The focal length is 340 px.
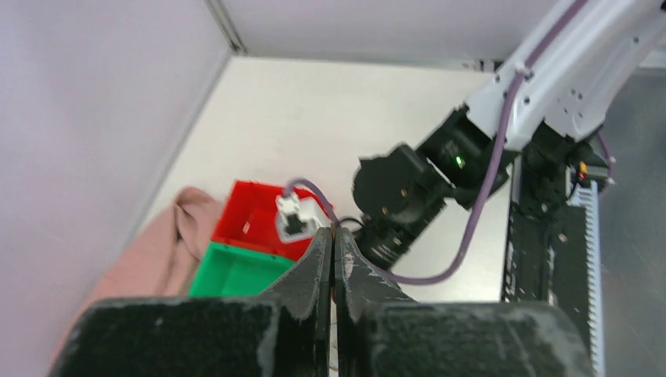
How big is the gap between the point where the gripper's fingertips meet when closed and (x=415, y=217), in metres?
0.18

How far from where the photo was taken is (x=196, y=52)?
2.697 feet

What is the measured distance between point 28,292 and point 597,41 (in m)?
0.83

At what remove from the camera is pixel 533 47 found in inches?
11.34

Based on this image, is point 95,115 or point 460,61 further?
point 460,61

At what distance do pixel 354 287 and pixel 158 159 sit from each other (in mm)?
804

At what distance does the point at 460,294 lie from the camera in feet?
1.76

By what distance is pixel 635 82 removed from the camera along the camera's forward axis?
0.64 meters

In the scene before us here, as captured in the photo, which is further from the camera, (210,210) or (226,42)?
(226,42)

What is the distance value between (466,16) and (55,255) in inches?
35.88

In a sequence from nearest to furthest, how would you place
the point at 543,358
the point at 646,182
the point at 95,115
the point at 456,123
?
the point at 543,358 → the point at 456,123 → the point at 646,182 → the point at 95,115

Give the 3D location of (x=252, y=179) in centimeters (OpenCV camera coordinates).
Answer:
(-18.0, -2.2, 71.1)

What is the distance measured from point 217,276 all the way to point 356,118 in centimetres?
41.9

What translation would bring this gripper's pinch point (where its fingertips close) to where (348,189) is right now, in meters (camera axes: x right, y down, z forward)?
(0.021, -0.019, 0.509)

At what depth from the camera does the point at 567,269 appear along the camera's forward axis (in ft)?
1.70

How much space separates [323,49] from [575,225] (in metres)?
0.69

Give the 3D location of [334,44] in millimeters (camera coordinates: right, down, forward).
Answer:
(-8, -371, 864)

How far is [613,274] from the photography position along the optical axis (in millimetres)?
505

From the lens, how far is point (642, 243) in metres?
0.52

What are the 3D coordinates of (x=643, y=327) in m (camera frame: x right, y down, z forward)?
(0.426, 0.192, 0.470)

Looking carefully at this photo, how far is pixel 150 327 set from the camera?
3.1 centimetres

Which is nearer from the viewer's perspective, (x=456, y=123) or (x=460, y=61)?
(x=456, y=123)

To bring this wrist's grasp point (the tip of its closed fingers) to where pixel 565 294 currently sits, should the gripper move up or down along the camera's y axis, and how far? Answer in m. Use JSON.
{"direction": "down", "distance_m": 0.139}

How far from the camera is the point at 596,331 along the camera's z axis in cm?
47.8

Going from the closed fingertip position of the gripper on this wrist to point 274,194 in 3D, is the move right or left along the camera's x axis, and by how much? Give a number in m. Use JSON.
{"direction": "left", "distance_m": 0.113}

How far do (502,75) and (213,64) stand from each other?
781 millimetres

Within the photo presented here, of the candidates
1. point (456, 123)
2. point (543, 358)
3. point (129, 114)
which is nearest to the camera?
point (543, 358)
